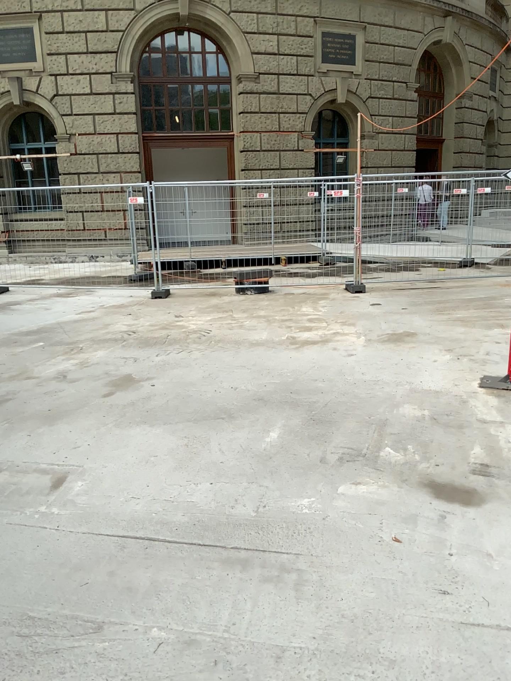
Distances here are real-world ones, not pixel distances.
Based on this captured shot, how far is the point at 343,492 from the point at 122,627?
1.31 metres

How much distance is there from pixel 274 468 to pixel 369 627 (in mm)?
1289

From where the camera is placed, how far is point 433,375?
4.88m

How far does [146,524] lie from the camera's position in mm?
2613

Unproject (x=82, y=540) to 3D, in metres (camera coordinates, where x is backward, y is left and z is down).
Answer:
(-2.50, 0.77, 0.89)

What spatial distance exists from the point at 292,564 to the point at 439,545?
0.65 meters

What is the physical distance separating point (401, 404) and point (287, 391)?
0.90m

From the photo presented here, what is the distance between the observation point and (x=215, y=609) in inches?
80.9

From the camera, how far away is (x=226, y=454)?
336 centimetres

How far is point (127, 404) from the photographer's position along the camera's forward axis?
4277mm

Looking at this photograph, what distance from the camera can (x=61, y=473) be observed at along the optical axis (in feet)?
10.3

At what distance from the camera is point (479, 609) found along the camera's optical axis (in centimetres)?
203

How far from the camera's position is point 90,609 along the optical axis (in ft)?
6.78

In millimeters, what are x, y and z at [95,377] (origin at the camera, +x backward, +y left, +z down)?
(-4906, 1396, 341)

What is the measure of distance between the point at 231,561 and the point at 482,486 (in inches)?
55.8

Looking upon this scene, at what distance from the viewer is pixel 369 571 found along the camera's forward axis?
2238 millimetres

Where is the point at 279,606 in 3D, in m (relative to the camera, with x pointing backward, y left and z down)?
(-2.06, -0.08, 0.98)
